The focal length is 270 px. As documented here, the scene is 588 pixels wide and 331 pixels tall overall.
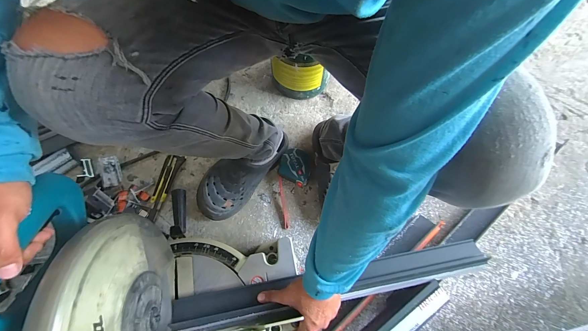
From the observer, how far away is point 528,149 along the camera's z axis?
0.205 meters

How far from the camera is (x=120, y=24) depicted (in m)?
0.266

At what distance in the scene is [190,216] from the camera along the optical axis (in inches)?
24.76

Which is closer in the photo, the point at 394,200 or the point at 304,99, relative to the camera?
the point at 394,200

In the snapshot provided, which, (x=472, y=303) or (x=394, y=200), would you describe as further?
(x=472, y=303)

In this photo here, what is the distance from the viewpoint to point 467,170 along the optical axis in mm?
224

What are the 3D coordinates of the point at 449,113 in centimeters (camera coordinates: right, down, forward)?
(10.6, -3.5, 18.1)

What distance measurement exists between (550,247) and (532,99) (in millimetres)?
625

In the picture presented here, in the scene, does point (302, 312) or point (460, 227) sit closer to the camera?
point (302, 312)

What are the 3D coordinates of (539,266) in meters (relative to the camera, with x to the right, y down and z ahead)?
(0.556, 0.230, 0.599)

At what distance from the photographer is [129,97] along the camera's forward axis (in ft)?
0.921

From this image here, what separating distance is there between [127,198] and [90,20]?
0.486 metres

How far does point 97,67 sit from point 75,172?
564 mm

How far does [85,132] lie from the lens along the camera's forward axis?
0.924ft

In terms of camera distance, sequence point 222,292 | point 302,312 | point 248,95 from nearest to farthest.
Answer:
point 302,312, point 222,292, point 248,95

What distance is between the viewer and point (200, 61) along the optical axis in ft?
1.159

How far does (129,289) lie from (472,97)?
402 mm

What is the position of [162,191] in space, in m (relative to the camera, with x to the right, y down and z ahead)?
(-0.315, 0.063, 0.633)

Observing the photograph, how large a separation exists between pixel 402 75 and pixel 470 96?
0.046m

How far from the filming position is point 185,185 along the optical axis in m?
0.659

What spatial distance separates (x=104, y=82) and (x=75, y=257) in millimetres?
178

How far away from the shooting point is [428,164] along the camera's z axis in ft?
0.724

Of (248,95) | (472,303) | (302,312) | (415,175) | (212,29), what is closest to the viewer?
(415,175)
